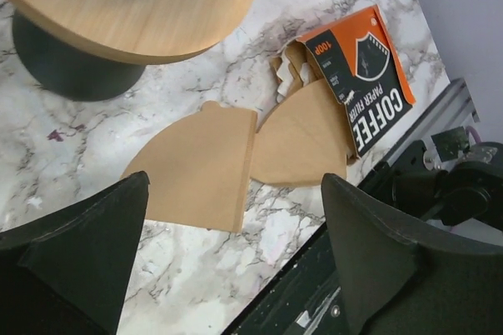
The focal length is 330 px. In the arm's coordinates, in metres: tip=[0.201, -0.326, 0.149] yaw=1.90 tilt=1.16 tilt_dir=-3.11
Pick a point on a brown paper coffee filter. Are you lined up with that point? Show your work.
Brown paper coffee filter: at (197, 160)
Spot straight below the gripper: (143, 190)
Gap right in the picture ≈ 0.045 m
Gap up in the picture ≈ 0.028 m
Picture right, in the arm's axes = (cos(yaw), sin(yaw)) = (cos(1.90), sin(1.90)) = (-0.323, 0.946)
Picture up, in the arm's axes = (-sin(yaw), cos(yaw)) = (-0.946, -0.323)
Move = gap right × picture right + gap up × picture up = 0.045 × (-0.323, 0.946) + 0.028 × (-0.946, -0.323) = (-0.041, 0.034) m
New position = tip + move = (0.201, -0.326) + (-0.041, 0.034) = (0.160, -0.292) m
Length of the move = √((-0.041)² + 0.034²) = 0.053 m
Lined up (within 0.02 m)? 0.053 ≥ 0.02, so no
